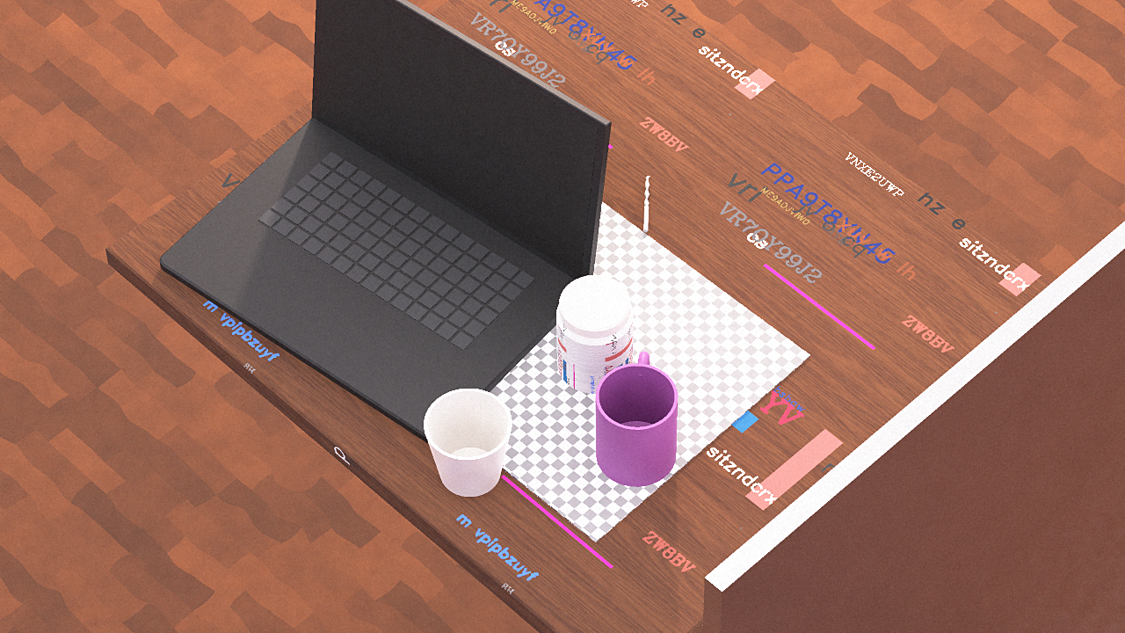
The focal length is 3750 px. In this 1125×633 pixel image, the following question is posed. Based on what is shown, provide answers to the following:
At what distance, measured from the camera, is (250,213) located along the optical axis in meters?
3.723

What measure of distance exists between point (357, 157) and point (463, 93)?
0.635ft

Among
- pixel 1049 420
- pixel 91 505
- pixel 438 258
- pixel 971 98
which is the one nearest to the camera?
pixel 1049 420

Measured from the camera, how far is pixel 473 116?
3.627 meters

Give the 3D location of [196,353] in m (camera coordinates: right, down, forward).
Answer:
(-0.447, 0.046, 4.578)

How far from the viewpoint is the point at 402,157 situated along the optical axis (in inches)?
147.13

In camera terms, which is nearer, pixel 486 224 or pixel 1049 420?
pixel 1049 420

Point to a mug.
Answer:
[636, 424]

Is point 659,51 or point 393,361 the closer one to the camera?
point 393,361

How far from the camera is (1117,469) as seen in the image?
3.649 metres

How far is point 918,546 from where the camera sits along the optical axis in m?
3.373

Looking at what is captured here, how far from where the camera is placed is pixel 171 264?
3.684 metres

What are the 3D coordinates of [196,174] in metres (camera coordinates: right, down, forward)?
(-0.464, -0.180, 4.751)

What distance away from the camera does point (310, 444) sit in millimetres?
4494

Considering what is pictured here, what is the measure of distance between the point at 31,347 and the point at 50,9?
55.8 centimetres

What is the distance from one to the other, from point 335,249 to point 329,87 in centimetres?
17.3

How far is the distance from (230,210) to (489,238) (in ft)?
0.853

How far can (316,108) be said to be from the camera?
3.785 m
